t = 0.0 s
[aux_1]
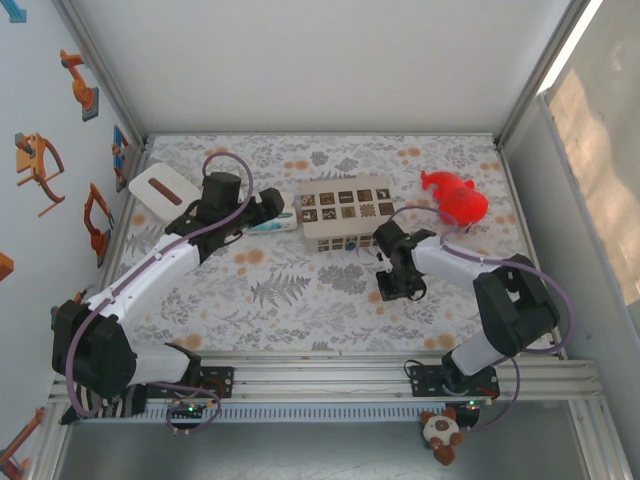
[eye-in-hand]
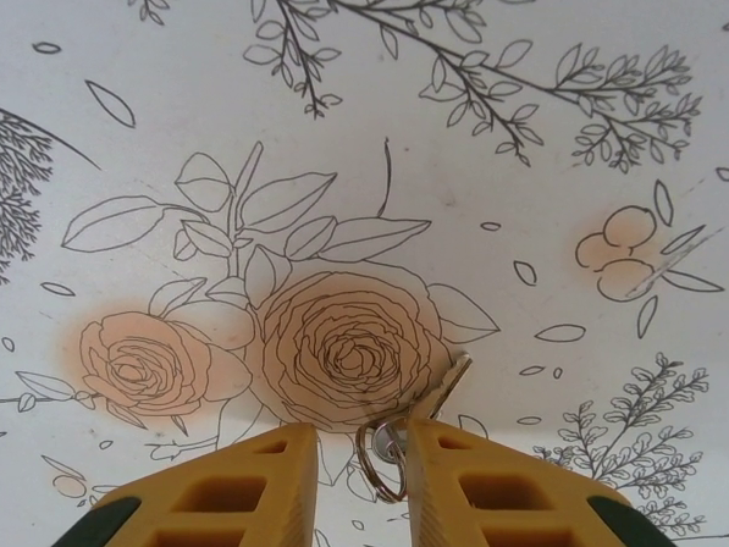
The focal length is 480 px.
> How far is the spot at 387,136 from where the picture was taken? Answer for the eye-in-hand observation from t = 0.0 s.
7.4 centimeters
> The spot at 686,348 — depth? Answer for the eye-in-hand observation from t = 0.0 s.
9.0 centimeters
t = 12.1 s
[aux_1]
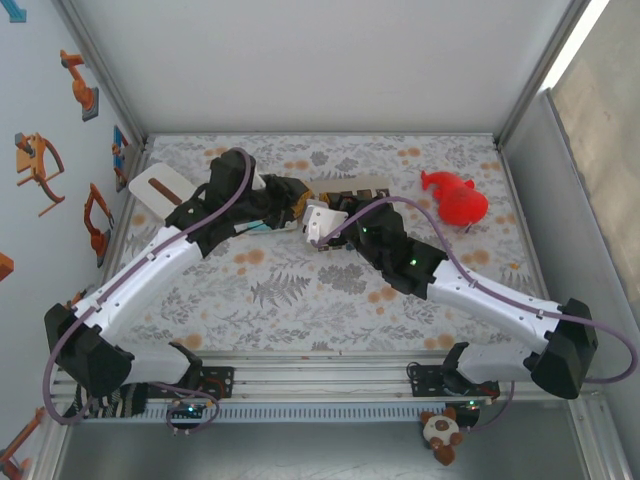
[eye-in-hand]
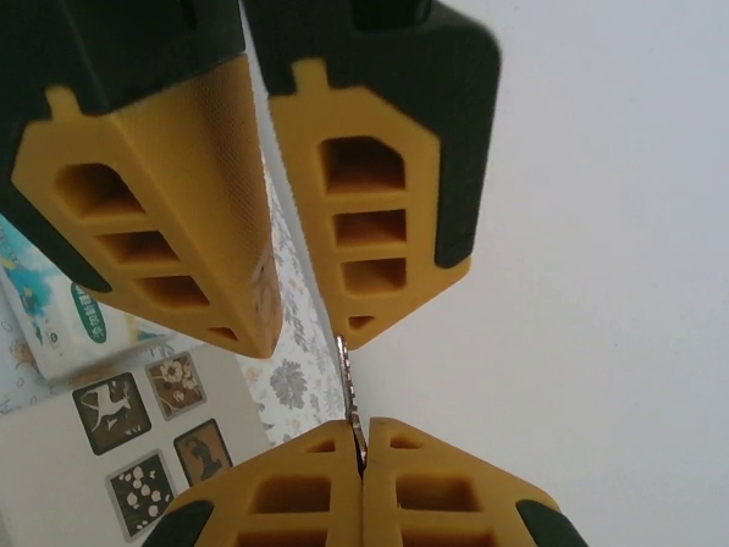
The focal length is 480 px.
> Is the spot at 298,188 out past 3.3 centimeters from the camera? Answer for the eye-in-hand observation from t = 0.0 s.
Yes
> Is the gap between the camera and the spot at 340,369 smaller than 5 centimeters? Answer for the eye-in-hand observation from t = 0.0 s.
No
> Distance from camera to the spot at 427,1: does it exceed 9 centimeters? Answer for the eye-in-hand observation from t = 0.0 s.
No
